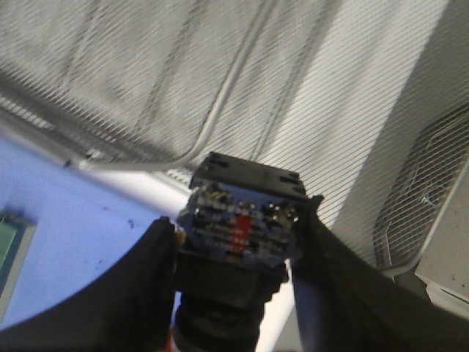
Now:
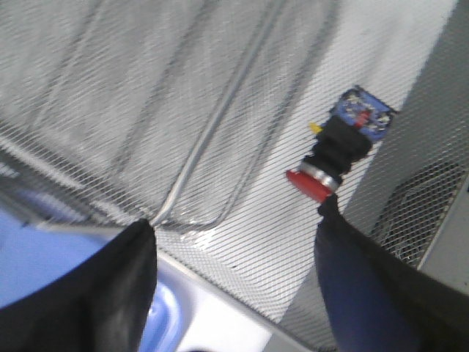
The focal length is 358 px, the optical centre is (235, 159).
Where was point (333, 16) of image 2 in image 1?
out of view
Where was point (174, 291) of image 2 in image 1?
hidden
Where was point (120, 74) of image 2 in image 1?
[144, 25]
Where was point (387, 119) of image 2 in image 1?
moved
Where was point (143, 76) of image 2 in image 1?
[167, 26]
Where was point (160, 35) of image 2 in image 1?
out of view
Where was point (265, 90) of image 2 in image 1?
[289, 31]
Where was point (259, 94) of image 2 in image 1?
[282, 35]
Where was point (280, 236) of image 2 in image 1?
[309, 176]
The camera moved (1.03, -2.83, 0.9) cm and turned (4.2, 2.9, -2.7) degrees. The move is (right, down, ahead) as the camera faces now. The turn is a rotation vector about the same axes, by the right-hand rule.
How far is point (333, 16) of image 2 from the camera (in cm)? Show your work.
Match in image 1: out of view, so can't triangulate
Estimated depth: about 35.3 cm
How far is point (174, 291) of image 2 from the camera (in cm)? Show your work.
Match in image 1: hidden, so can't triangulate
Estimated depth: about 33.3 cm
